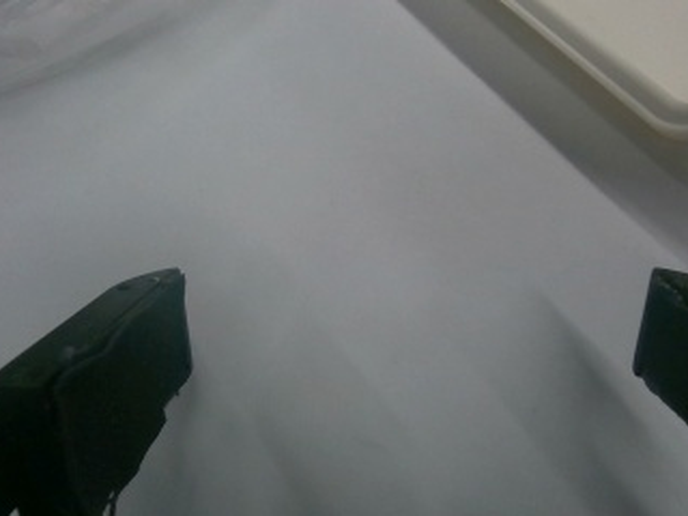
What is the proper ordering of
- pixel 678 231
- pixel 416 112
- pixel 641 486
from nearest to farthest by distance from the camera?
pixel 641 486 < pixel 678 231 < pixel 416 112

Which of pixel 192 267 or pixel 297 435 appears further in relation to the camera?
pixel 192 267

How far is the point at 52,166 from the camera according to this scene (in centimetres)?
14.7

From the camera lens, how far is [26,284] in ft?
0.428

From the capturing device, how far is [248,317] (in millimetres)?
122

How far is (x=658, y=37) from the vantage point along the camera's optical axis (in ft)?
0.478

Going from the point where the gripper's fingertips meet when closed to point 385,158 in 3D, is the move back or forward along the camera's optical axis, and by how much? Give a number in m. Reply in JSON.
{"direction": "forward", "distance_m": 0.027}

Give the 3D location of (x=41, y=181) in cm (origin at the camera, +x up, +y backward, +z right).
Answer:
(2.3, -14.5, -9.0)

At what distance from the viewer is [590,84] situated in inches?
5.62

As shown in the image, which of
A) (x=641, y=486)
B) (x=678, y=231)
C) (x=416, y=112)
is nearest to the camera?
(x=641, y=486)

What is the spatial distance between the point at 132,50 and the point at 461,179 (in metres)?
0.122

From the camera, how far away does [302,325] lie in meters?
0.120

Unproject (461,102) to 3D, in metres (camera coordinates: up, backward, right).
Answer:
(0.049, -0.145, 0.037)

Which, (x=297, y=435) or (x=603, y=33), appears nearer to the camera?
(x=297, y=435)

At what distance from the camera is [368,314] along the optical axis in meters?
0.119

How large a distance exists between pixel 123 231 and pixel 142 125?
0.123 feet

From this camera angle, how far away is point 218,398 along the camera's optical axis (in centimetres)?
11.4

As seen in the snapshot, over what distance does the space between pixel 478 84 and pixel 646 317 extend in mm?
94

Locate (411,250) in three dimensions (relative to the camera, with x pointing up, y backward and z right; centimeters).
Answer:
(0.2, -12.5, 1.8)

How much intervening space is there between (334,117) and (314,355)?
0.075m

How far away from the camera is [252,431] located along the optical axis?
4.33 inches

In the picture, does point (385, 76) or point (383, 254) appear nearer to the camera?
point (383, 254)

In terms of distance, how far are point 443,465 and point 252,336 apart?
0.181 ft

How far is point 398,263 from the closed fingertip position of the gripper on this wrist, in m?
0.014

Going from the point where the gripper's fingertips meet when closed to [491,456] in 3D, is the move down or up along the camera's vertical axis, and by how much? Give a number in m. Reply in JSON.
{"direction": "down", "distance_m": 0.038}

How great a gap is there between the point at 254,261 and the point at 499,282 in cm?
6.5

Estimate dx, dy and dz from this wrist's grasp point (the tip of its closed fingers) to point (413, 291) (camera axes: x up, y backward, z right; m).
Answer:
(-0.002, -0.009, 0.003)
